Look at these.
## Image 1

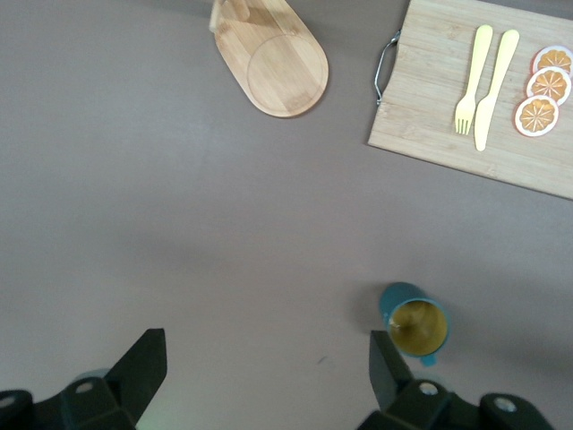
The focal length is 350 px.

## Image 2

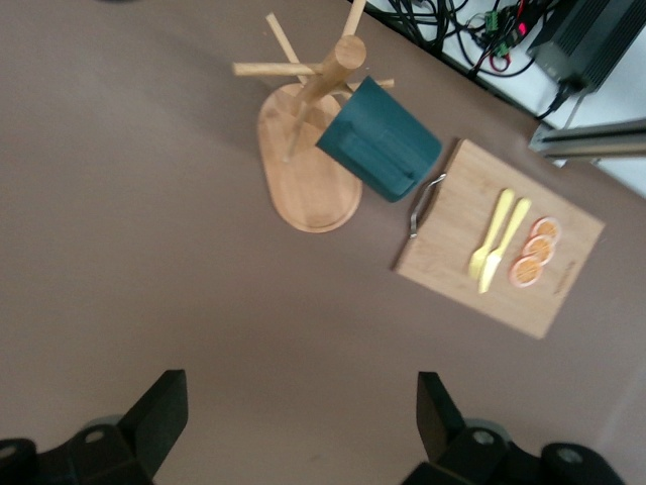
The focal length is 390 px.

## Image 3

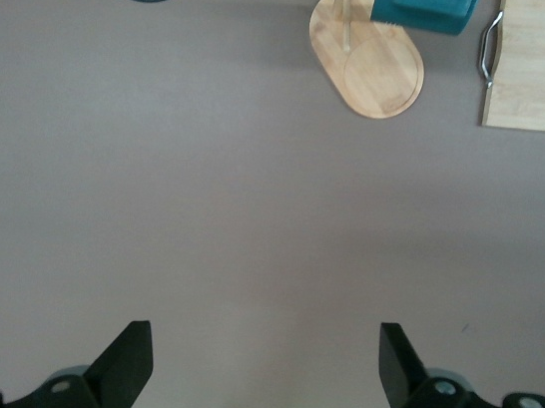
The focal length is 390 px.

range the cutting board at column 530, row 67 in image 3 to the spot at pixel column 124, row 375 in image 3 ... 70 cm.
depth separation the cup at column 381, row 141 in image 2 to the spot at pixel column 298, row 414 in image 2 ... 32 cm.
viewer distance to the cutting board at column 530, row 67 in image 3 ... 59 cm.
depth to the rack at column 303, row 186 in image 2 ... 58 cm.
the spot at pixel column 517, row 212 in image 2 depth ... 66 cm.
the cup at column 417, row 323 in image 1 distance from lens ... 52 cm.
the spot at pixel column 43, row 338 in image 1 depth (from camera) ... 63 cm.
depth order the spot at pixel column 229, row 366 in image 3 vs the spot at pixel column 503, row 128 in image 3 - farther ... The spot at pixel column 229, row 366 in image 3.
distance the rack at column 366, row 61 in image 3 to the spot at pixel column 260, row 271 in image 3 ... 40 cm.
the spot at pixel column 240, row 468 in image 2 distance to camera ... 66 cm.
